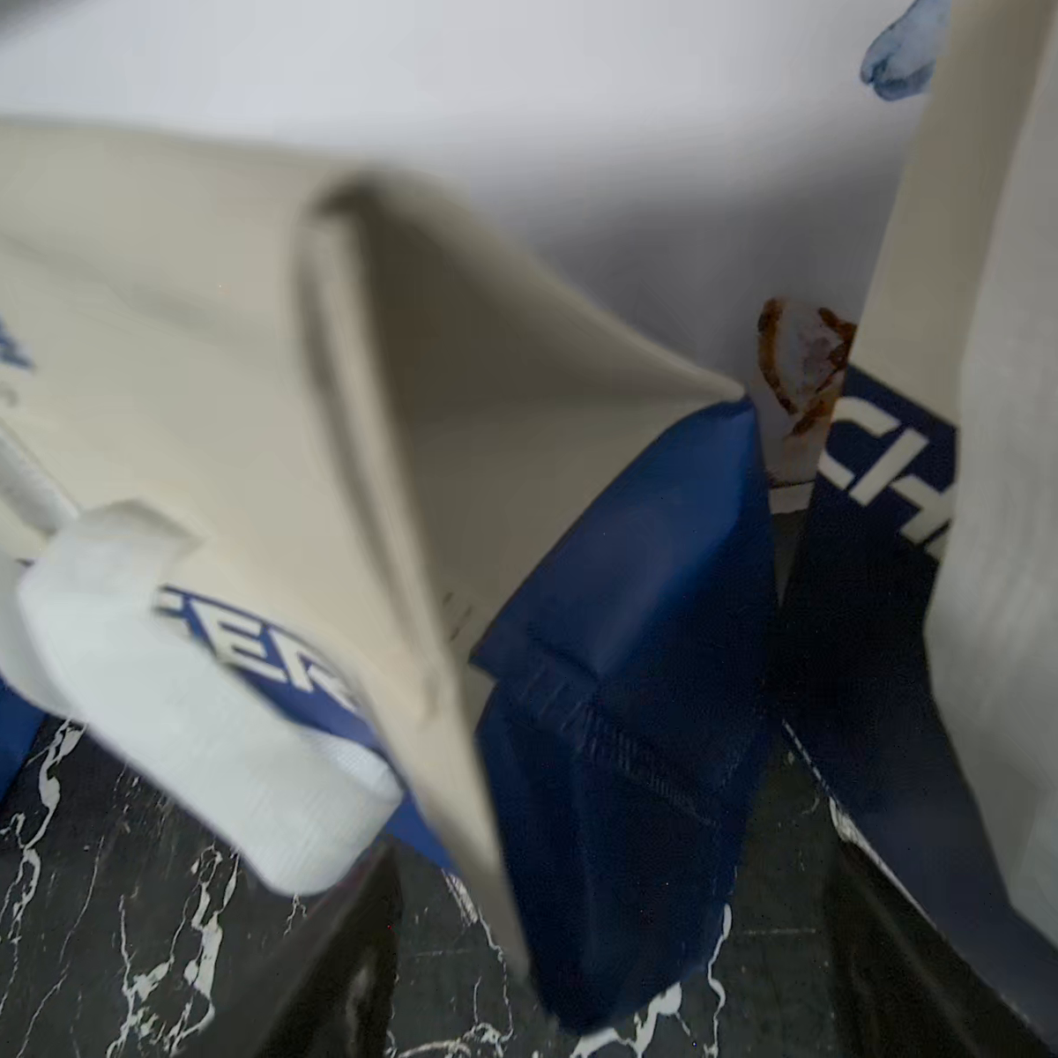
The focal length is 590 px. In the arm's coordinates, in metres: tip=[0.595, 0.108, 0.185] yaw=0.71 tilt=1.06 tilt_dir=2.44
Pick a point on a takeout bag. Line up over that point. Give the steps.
Takeout bag: pixel (160, 302)
Spot straight below the gripper: (731, 917)
Offset right in the picture ≈ -0.018 m
Offset up in the picture ≈ 0.034 m
Picture right, in the arm's axes = (cos(yaw), sin(yaw)) = (cos(0.71), sin(0.71)) = (0.758, 0.652)
Picture up, in the arm's axes = (-sin(yaw), cos(yaw)) = (-0.652, 0.758)
Move = offset right * picture right + offset up * picture up = -0.018 * (0.758, 0.652) + 0.034 * (-0.652, 0.758) = (-0.036, 0.014) m
New position = tip + move = (0.595, 0.108) + (-0.036, 0.014) = (0.559, 0.122) m
Distance to move = sqrt((-0.036)^2 + 0.014^2) = 0.039 m
Lined up before the move (within 0.02 m)? 0.039 >= 0.02, so no
